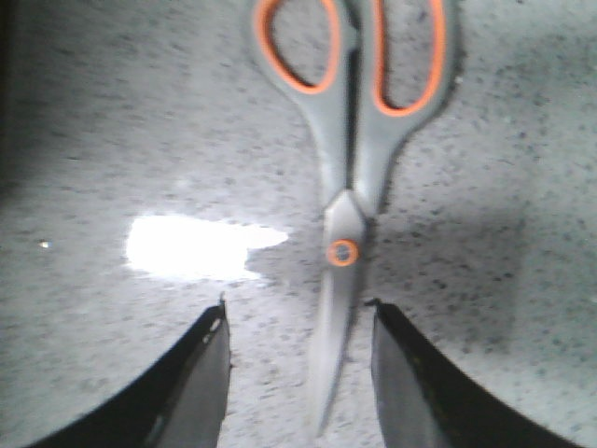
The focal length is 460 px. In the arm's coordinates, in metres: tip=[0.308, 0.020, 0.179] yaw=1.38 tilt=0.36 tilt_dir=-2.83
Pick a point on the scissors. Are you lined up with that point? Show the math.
Scissors: pixel (380, 128)
Where the gripper would land: (332, 286)
Gap right in the picture ~ 0.020 m
Gap up in the picture ~ 0.061 m
Picture right, in the arm's axes = (cos(yaw), sin(yaw)) = (cos(1.38), sin(1.38)) = (0.190, 0.982)
Picture up, in the arm's axes = (-sin(yaw), cos(yaw)) = (-0.982, 0.190)
Move = gap right * picture right + gap up * picture up = 0.020 * (0.190, 0.982) + 0.061 * (-0.982, 0.190) = (-0.056, 0.031) m
New position = tip + move = (0.308, 0.020) + (-0.056, 0.031) = (0.252, 0.051) m
Distance to move = sqrt((-0.056)**2 + 0.031**2) = 0.064 m
Lined up (within 0.02 m)? 0.064 >= 0.02, so no
